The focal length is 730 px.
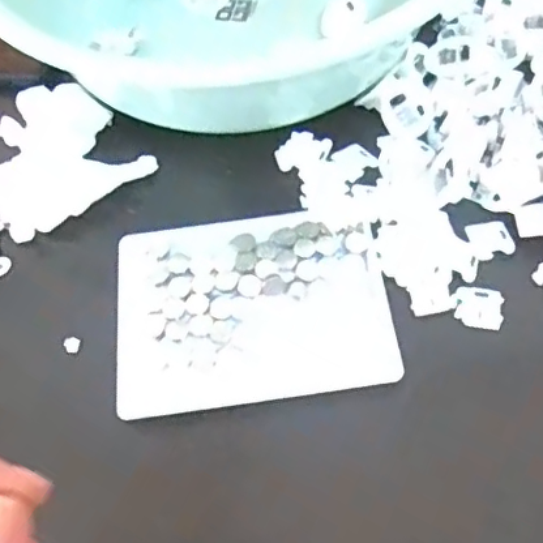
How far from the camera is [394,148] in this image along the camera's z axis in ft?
1.325

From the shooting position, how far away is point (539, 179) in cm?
37.1

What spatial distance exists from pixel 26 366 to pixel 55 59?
16.9 centimetres

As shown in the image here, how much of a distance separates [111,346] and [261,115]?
0.502ft

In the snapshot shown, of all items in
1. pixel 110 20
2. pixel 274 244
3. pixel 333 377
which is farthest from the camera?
pixel 110 20

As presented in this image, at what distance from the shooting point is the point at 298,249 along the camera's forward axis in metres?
0.370

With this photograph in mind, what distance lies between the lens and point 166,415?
0.336 meters

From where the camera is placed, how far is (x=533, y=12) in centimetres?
42.6

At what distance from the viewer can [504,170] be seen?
0.379 metres

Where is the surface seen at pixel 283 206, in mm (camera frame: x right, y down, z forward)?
(7, -35, 393)

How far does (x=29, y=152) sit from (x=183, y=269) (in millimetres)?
127

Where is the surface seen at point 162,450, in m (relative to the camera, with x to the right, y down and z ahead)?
(-0.048, 0.078, 0.332)

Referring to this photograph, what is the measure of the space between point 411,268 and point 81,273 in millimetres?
169

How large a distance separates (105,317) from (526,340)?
204 mm

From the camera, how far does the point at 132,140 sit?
41.9 centimetres

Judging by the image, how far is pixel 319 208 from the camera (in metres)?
0.387

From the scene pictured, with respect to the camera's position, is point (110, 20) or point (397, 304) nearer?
point (397, 304)

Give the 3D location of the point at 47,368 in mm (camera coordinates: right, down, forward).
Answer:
(-109, 47, 361)

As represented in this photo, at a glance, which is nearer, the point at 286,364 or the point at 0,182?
the point at 286,364

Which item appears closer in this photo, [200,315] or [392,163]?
[200,315]

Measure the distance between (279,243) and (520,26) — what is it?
0.674ft

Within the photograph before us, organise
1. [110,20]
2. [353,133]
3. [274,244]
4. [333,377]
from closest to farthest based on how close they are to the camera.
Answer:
[333,377]
[274,244]
[353,133]
[110,20]

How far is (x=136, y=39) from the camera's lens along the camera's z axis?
449 millimetres
